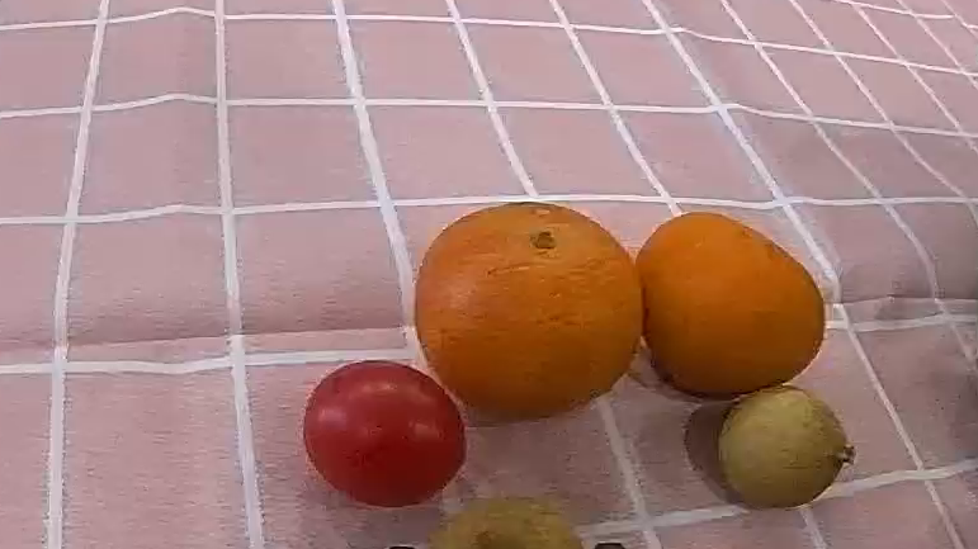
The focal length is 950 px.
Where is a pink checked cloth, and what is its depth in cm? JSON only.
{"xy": [3, 284], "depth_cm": 19.2}
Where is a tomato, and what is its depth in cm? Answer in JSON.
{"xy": [386, 432], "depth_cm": 16.9}
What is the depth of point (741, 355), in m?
0.19
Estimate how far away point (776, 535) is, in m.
0.20
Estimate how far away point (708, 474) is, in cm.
20.2
